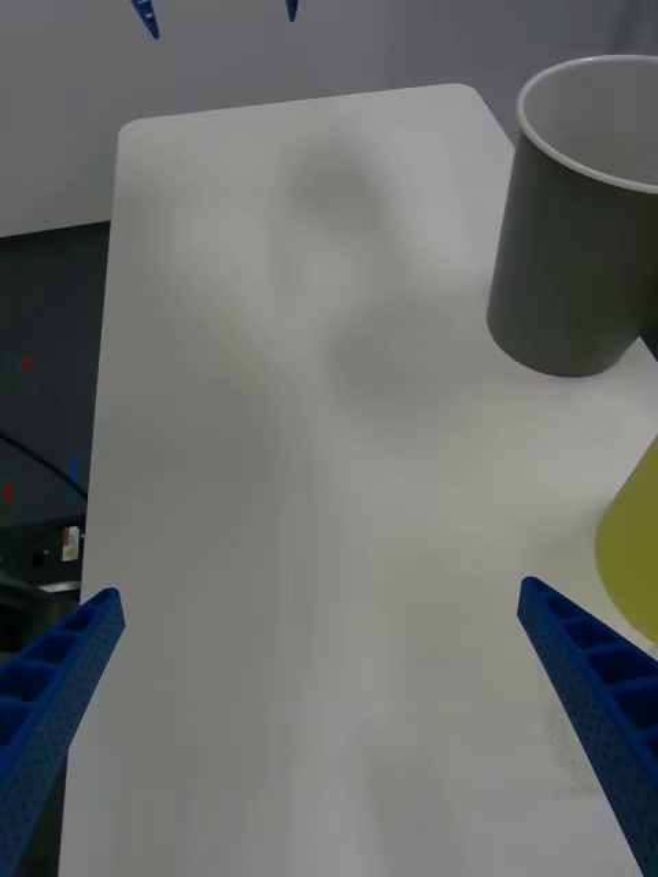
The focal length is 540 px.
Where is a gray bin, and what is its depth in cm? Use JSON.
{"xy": [568, 235], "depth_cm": 42.9}
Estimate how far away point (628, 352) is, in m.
0.588
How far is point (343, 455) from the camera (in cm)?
52.6
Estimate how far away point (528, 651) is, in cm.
42.4
